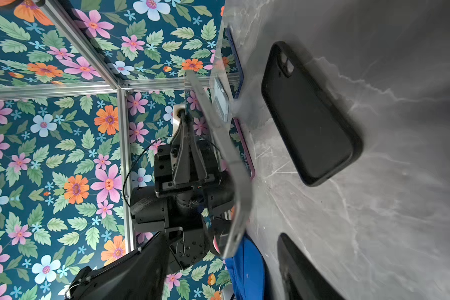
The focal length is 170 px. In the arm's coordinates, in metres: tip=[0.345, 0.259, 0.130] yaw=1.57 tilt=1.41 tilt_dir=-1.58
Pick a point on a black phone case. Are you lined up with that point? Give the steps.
Black phone case: at (312, 113)
Spot straight below the gripper: (387, 211)
Offset right in the picture ≈ -0.084 m
Offset up in the picture ≈ 0.040 m
Picture right, in the arm's axes = (cos(yaw), sin(yaw)) = (cos(1.57), sin(1.57)) = (0.001, 1.000)
Picture up, in the arm's axes = (-sin(yaw), cos(yaw)) = (-1.000, 0.001)
Move = offset right × picture right + offset up × picture up = -0.084 × (0.001, 1.000) + 0.040 × (-1.000, 0.001) = (-0.040, -0.084) m
New position = tip + move = (0.345, 0.259) + (-0.040, -0.084) = (0.305, 0.175) m
Length of the move = √((-0.040)² + (-0.084)²) = 0.093 m
Lined up (within 0.02 m)? 0.093 ≥ 0.02, so no
